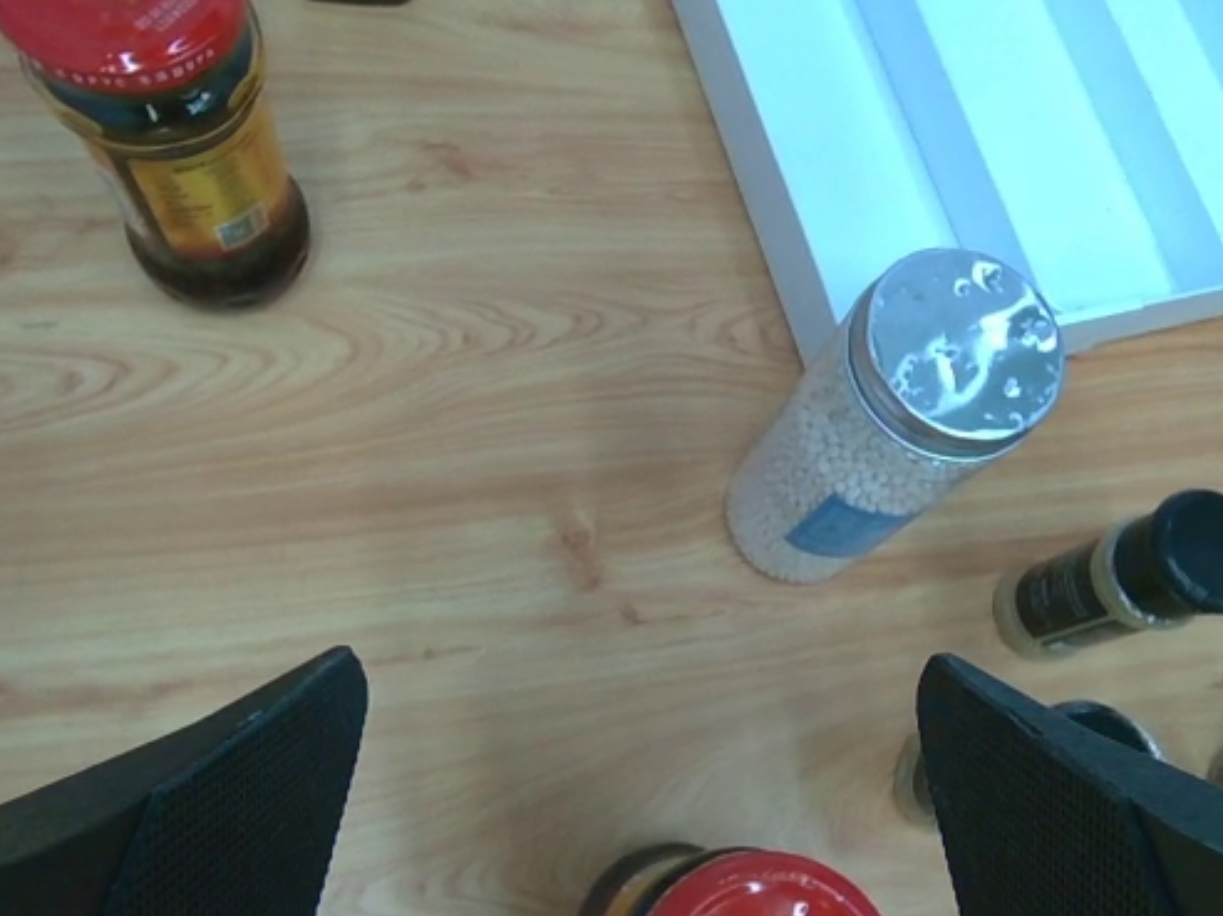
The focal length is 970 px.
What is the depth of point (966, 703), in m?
0.13
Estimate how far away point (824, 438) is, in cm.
28.8
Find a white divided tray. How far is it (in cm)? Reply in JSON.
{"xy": [1172, 127], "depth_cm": 48.0}
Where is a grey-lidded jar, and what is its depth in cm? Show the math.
Position in the image: (941, 373)
Edges: (820, 352), (953, 486)
Apparent size = √((953 - 820)² + (486 - 352)²) = 189 px
Real size ≈ 5.3 cm
Depth = focal length · real size / apparent size = 970 · 5.3 / 189 = 27.2 cm
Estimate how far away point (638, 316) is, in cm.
40.8
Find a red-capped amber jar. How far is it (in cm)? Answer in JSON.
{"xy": [137, 33], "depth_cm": 25.5}
